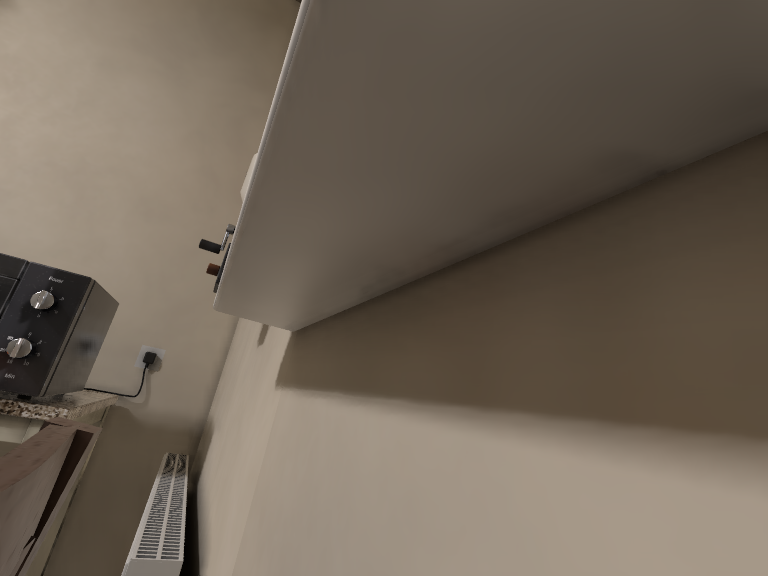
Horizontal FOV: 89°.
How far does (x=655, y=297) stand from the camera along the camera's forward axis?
98mm

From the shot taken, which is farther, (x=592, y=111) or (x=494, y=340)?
(x=494, y=340)

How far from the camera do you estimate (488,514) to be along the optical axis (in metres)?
0.124

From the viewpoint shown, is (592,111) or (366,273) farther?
(366,273)

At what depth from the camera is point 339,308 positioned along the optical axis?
0.327 meters

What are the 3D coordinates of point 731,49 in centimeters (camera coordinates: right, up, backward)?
(6.4, 4.4, -7.2)

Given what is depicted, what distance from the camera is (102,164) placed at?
1.463 m

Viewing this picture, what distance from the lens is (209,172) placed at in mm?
1628

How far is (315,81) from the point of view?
3.90 inches

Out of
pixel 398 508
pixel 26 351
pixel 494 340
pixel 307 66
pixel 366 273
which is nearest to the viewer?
pixel 307 66

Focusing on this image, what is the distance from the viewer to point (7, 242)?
1298mm

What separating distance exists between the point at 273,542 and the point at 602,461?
30.1cm

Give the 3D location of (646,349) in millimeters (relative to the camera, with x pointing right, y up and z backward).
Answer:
(65, -15, -96)

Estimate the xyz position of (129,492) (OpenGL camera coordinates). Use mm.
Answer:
(-853, -686, -1308)

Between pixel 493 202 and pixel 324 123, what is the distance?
0.203 ft

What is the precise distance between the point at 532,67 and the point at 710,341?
70 mm

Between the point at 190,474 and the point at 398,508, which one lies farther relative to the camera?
the point at 190,474

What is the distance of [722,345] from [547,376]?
0.046 m

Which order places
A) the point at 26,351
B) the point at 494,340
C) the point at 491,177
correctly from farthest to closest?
the point at 26,351
the point at 494,340
the point at 491,177

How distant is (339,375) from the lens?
0.953 feet

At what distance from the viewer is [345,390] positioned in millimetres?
270

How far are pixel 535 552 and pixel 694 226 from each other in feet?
0.308

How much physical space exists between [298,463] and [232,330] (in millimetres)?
1342
